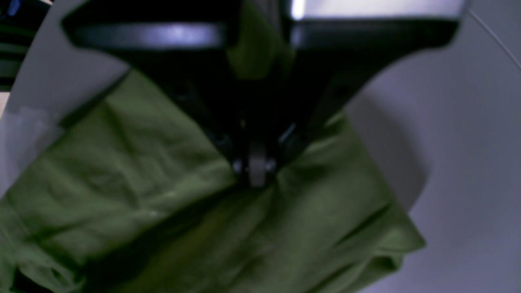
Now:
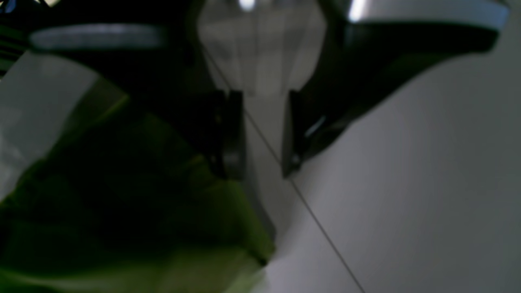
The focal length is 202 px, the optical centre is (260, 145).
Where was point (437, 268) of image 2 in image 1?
out of view
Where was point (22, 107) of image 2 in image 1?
[49, 67]
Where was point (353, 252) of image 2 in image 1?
out of view
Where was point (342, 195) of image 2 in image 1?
out of view
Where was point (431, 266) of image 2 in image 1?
out of view
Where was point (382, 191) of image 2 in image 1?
out of view
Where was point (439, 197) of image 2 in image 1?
out of view
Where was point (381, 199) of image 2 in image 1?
out of view
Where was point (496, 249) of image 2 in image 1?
out of view
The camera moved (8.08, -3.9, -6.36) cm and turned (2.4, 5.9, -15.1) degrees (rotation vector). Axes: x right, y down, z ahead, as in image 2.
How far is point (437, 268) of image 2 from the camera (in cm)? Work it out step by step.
Same point in image 1: out of view, so can't triangulate
Estimated depth ≈ 16.4 cm
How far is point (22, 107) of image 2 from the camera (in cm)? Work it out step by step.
Same point in image 1: (49, 67)
Lens distortion: too large to triangulate
Estimated depth ≈ 17.7 cm
